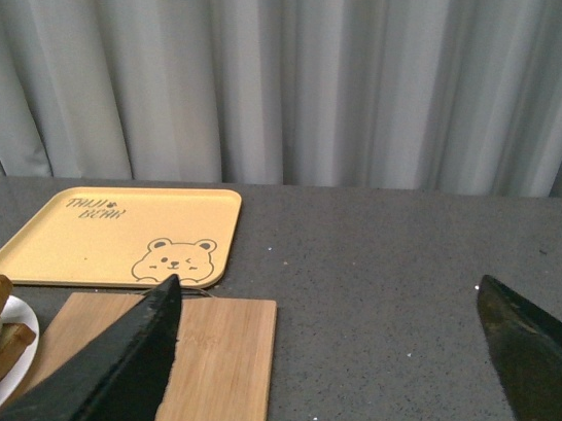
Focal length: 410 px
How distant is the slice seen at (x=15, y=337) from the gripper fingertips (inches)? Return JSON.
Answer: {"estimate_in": 16.0}
